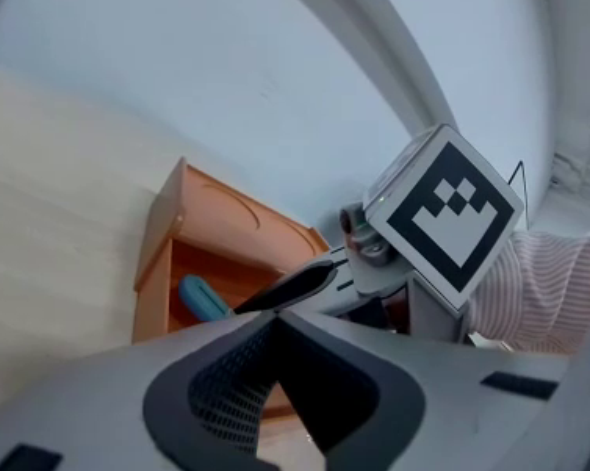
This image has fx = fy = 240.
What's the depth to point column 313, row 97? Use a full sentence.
Point column 313, row 97 lies at roughly 74.6 cm from the camera.
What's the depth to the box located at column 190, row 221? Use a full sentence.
The box located at column 190, row 221 lies at roughly 18.5 cm from the camera.
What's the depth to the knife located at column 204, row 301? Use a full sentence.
The knife located at column 204, row 301 lies at roughly 15.8 cm from the camera.
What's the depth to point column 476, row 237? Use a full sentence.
Point column 476, row 237 lies at roughly 10.6 cm from the camera.
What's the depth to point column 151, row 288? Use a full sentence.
Point column 151, row 288 lies at roughly 16.1 cm from the camera.
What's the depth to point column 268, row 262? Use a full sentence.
Point column 268, row 262 lies at roughly 23.3 cm from the camera.
